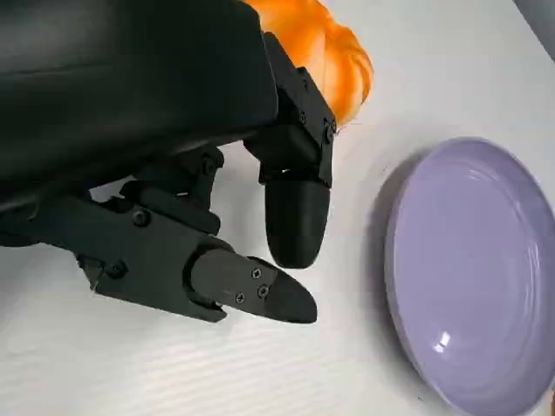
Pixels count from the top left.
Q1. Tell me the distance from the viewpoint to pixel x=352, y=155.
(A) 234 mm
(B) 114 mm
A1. (A)

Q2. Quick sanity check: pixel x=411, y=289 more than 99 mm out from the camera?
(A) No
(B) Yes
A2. (B)

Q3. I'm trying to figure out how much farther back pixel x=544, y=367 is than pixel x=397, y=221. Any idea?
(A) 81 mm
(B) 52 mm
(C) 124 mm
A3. (B)

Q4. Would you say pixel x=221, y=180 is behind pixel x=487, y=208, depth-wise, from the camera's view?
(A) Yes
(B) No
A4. (B)

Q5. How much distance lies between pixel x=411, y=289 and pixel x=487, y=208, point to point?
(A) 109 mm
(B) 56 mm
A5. (A)

